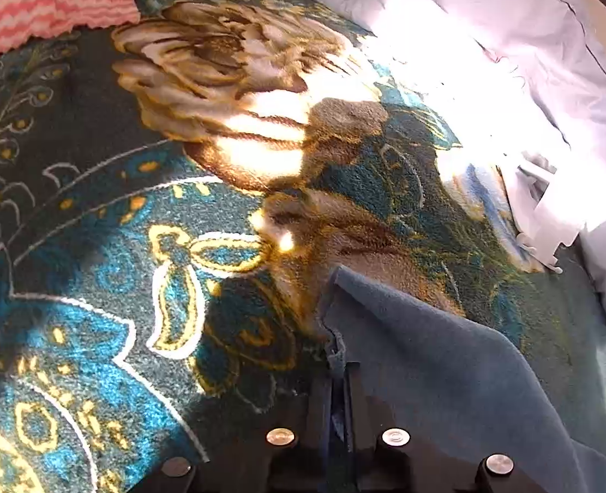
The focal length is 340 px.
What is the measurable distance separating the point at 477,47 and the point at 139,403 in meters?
0.39

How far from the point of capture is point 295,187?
0.497 feet

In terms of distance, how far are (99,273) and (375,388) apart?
0.11 m

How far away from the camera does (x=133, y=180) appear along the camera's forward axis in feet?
0.39

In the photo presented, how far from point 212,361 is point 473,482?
0.08 meters

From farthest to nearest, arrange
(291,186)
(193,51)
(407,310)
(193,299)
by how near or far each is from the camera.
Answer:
(193,51), (291,186), (407,310), (193,299)

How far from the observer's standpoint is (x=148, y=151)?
0.13m

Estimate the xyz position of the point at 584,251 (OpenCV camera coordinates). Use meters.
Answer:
(0.299, -0.003, 0.266)

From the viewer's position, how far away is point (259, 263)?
0.12 m

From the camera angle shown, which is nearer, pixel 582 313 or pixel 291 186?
pixel 291 186

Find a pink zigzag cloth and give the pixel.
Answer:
(10,18)

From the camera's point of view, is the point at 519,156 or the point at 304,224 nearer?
the point at 304,224

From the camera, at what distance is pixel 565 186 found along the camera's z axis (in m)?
0.24

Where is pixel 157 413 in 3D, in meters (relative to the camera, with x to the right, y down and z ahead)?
(-0.045, 0.048, 0.085)

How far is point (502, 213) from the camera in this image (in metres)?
0.24

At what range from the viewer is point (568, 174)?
0.775 feet

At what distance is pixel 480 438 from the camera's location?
117 millimetres

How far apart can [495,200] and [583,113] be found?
0.16 m
